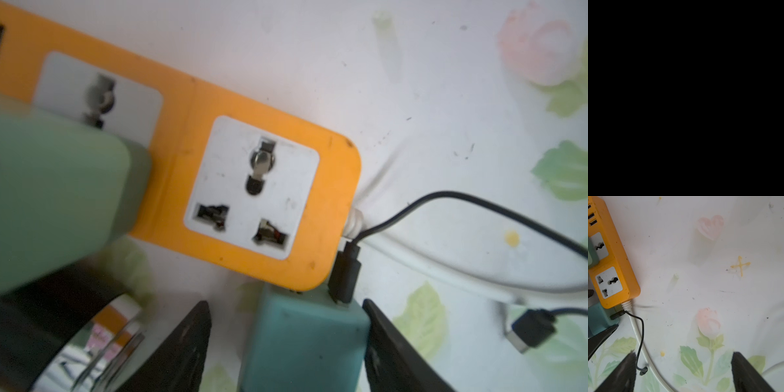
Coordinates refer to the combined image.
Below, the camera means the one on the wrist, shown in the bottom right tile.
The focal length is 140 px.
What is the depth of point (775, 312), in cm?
19.5
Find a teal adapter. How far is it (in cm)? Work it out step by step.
Pixel: (593, 319)
Opposite edges: (592, 305), (604, 329)
Size in pixels = sqrt((604 - 592)^2 + (329 - 305)^2) = 27 px
Real size: about 3.8 cm
Distance from the camera = focal length * real size / size in pixels = 140 * 3.8 / 27 = 19.7 cm
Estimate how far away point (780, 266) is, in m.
0.191
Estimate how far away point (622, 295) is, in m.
0.199
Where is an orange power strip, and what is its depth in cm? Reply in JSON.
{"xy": [626, 269], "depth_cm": 21.0}
